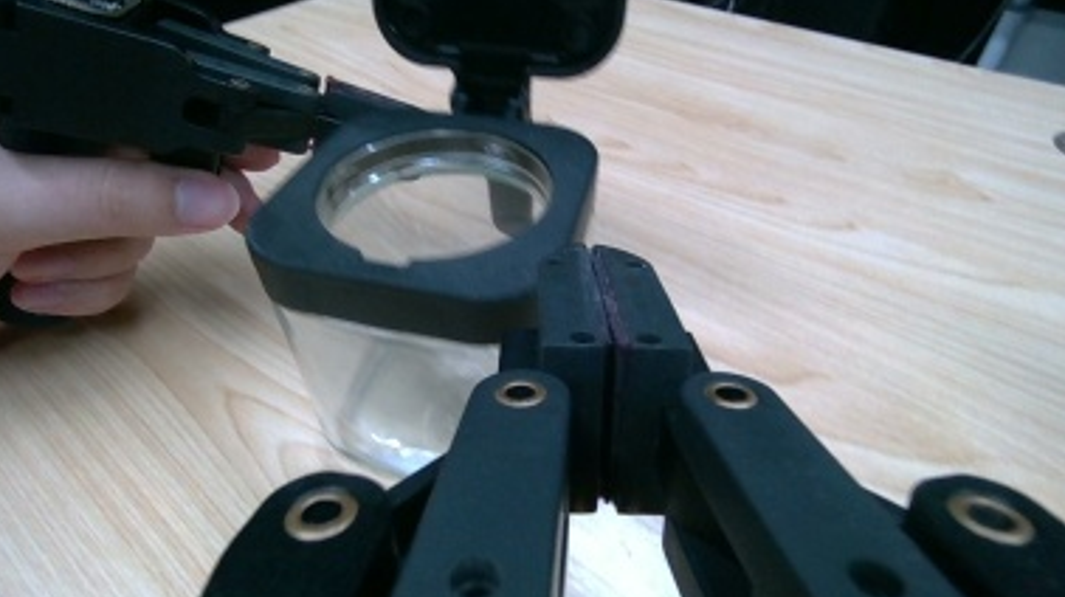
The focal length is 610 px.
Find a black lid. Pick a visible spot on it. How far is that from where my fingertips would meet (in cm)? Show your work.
Where the fingertips would meet: pixel (585, 323), depth ≈ 11.2 cm
Black lid: pixel (491, 1), depth ≈ 15.7 cm
Forward = object depth − fingertip depth = 15.7 − 11.2 = 4.5 cm
Right of the fingertips ≈ -2.0 cm
Down from the fingertips ≈ -7.9 cm
Total distance = √(forward² + right² + down²) = √(4.5² + (-2.0)² + (-7.9)²) = 9.3 cm
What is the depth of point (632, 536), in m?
0.165
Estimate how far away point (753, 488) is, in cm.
5.8
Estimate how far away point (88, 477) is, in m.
0.178
